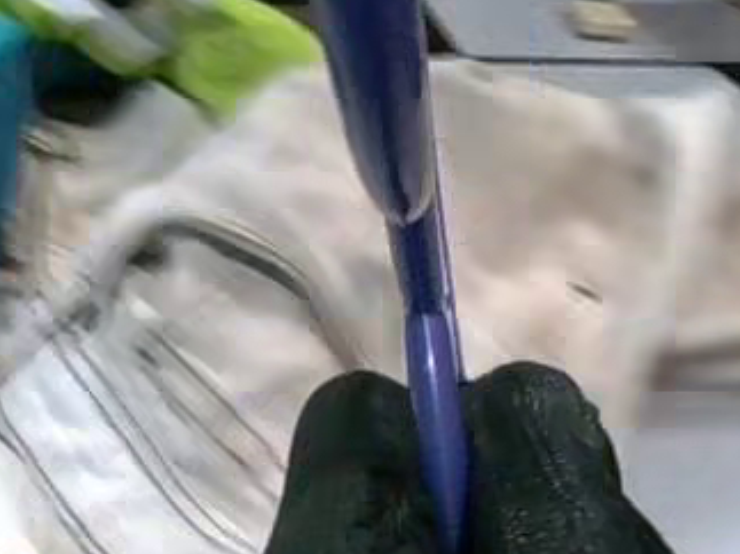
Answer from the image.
Depth of the surface at 388,534 from the viewer?
A) 6.6 cm
B) 12.7 cm
A) 6.6 cm
How far back from the lens is the surface at 390,179?
A) 7.2 cm
B) 10.0 cm
A) 7.2 cm
Find which of the surface at 443,452 and the surface at 709,326 lies farther from the camera.
A) the surface at 443,452
B) the surface at 709,326
B) the surface at 709,326
Report the depth value at the surface at 560,543.
A) 10.2 cm
B) 6.4 cm
C) 4.0 cm
D) 2.5 cm
B) 6.4 cm
Estimate the true distance between the surface at 390,179 and the surface at 681,440.
A) 31.5 cm
B) 69.3 cm
A) 31.5 cm
